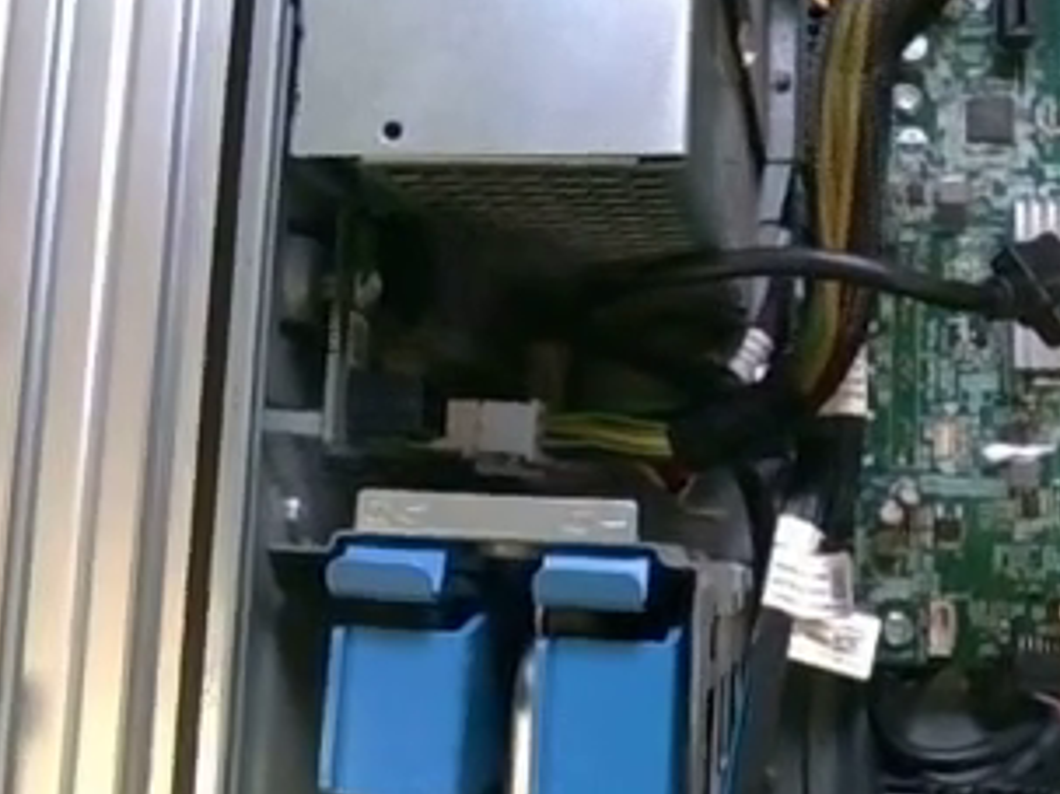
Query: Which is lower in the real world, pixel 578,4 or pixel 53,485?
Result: pixel 53,485
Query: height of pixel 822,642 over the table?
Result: 77 mm
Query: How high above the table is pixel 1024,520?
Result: 18 mm
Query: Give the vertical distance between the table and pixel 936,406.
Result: 18 mm
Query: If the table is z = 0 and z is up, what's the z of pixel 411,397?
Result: 142 mm
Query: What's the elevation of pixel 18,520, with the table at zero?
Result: 0 mm
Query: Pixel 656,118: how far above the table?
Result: 166 mm
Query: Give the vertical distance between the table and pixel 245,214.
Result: 172 mm
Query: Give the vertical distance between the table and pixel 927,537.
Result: 18 mm
